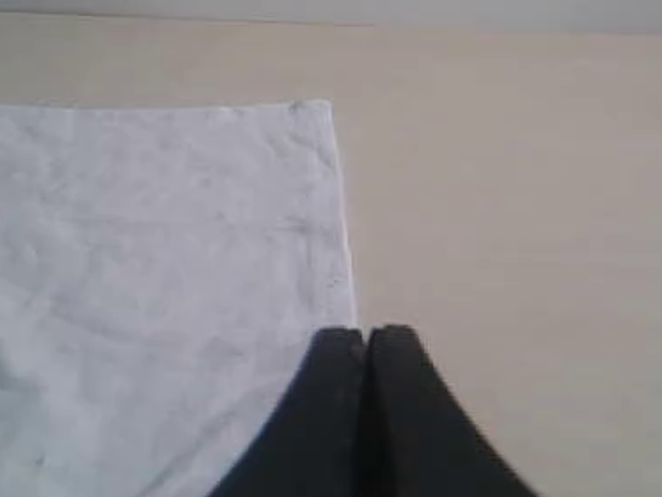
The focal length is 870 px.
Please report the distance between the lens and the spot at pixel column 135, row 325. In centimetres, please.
The camera is separated from the spot at pixel column 135, row 325 by 41cm.
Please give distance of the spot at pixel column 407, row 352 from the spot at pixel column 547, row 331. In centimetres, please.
Straight-line distance, the spot at pixel column 407, row 352 to the spot at pixel column 547, row 331: 32cm.
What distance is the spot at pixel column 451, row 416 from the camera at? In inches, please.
Measured from the camera, the spot at pixel column 451, row 416 is 4in away.
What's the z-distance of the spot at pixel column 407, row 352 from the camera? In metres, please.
The z-distance from the camera to the spot at pixel column 407, row 352 is 0.11m.
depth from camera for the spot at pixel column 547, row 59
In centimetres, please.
In this image, the depth of the spot at pixel column 547, row 59 is roughly 65cm.
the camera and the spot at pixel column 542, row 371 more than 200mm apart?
yes
